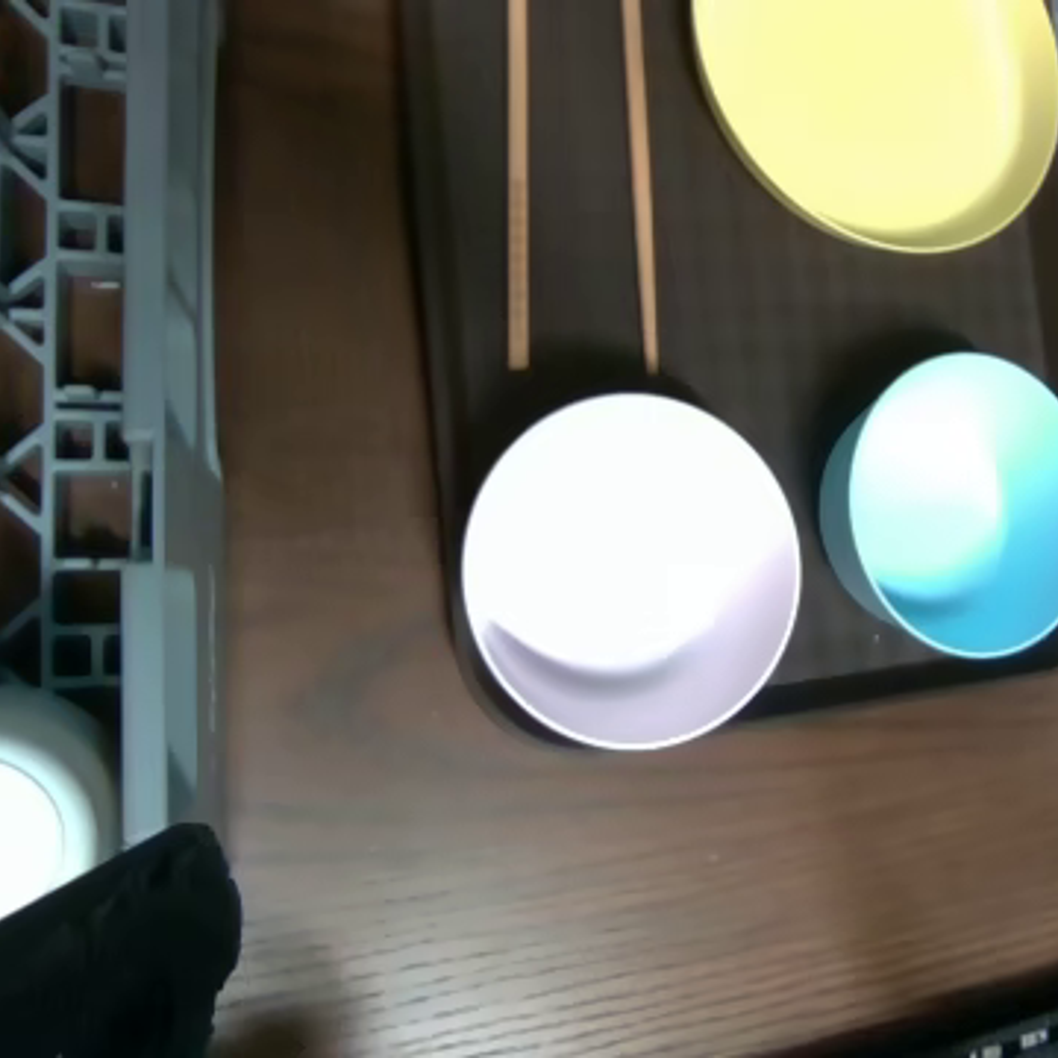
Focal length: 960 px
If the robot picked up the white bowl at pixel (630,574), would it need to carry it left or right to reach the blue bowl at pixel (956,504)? right
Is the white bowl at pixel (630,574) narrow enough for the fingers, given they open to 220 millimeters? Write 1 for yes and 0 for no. 1
